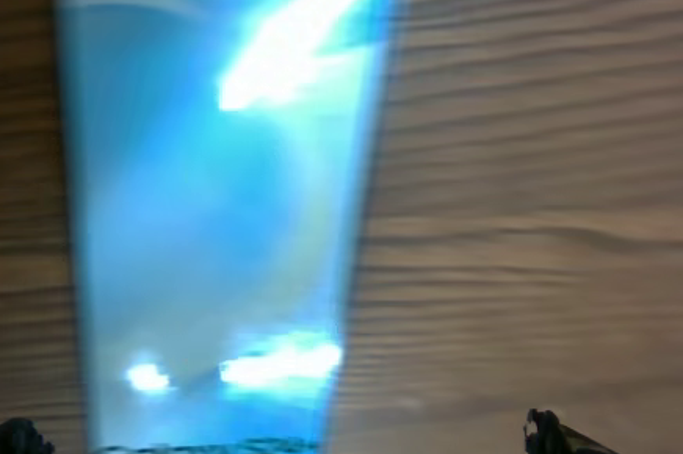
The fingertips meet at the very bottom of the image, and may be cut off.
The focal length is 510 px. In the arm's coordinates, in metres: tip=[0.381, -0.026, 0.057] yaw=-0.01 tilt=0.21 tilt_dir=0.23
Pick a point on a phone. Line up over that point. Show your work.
Phone: at (223, 79)
Where the gripper would land: (245, 303)
Error right in the picture ≈ -0.005 m
Error up in the picture ≈ 0.062 m
Picture right, in the arm's axes = (cos(yaw), sin(yaw)) = (cos(-0.01), sin(-0.01)) = (1.000, -0.010)
Picture up, in the arm's axes = (-sin(yaw), cos(yaw)) = (0.010, 1.000)
Move = error right * picture right + error up * picture up = -0.005 * (1.000, -0.010) + 0.062 * (0.010, 1.000) = (-0.004, 0.062) m
New position = tip + move = (0.381, -0.026) + (-0.004, 0.062) = (0.377, 0.036) m
Distance to move = sqrt((-0.004)^2 + 0.062^2) = 0.062 m
Lined up already (within 0.02 m)? 0.062 >= 0.02, so no
